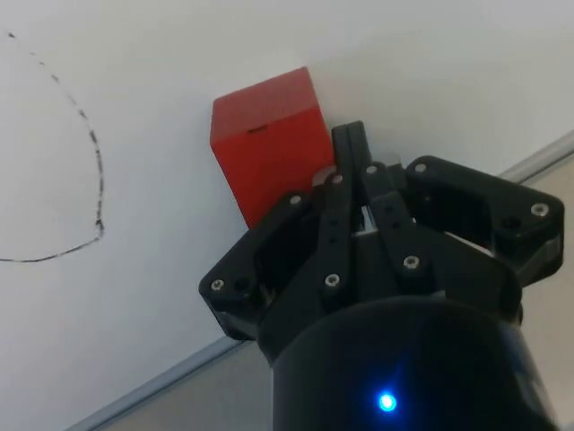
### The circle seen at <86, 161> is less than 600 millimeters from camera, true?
Yes.

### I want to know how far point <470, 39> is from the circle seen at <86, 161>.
19.9 centimeters.

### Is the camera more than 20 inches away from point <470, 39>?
No.

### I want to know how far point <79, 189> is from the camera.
29.0 centimeters.

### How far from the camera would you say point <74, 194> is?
29.2 centimeters.

